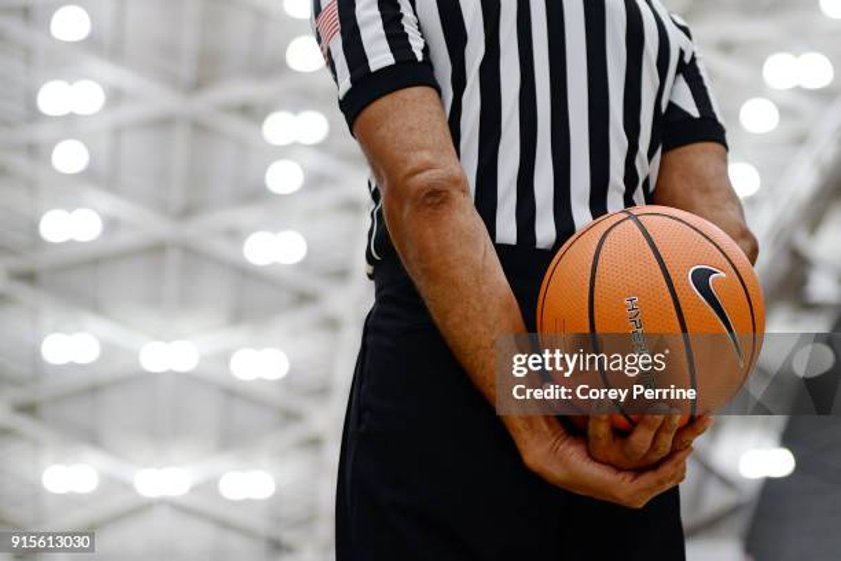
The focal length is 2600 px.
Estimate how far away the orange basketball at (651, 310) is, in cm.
264.7
